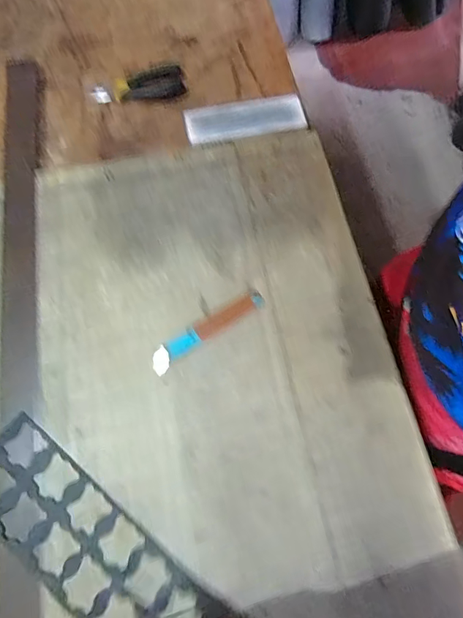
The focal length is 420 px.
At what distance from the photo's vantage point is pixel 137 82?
69.5cm

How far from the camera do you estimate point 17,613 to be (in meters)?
0.42

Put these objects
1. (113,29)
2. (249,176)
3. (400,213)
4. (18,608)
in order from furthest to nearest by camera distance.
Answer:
(400,213) > (113,29) > (249,176) > (18,608)

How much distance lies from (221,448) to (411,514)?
20.7 cm

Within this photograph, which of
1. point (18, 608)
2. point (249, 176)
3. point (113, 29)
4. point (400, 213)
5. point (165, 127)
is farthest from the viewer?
point (400, 213)

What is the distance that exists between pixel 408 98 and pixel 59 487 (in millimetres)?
2095

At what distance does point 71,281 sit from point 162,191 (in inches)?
7.08

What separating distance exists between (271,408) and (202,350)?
0.11 metres

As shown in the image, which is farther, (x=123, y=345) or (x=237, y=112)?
(x=237, y=112)

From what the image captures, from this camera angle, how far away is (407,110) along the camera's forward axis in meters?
1.84

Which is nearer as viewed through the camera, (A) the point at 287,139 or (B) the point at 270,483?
(B) the point at 270,483

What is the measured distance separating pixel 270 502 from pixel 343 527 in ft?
0.26

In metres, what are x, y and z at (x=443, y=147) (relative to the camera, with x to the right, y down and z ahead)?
(0.899, -0.684, 1.721)

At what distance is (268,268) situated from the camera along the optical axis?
54.2cm

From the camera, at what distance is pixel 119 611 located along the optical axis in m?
0.41

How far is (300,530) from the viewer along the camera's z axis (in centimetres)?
43.1

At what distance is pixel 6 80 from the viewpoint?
0.69m

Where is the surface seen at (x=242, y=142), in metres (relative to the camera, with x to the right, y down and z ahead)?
(0.017, -0.249, 0.624)

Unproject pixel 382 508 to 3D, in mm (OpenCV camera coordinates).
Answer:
(156, 205, 427)

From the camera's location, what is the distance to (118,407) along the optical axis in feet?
1.58

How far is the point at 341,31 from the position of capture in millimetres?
2101

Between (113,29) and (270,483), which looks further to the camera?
(113,29)

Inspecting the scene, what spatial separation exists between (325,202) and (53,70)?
53.1 centimetres
